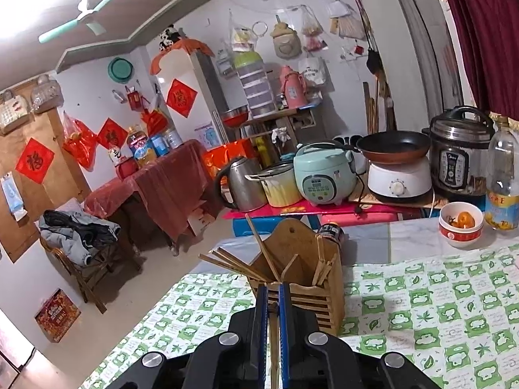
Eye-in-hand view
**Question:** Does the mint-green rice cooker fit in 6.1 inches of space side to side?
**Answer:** Nope.

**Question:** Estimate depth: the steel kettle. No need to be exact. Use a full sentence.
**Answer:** The steel kettle appears at a camera distance of 39 inches.

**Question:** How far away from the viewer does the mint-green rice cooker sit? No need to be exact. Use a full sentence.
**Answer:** The range from the camera to the mint-green rice cooker is 30 inches.

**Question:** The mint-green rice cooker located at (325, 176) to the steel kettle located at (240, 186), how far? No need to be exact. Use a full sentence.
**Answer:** The direct distance between the mint-green rice cooker and the steel kettle works out to 15 inches.

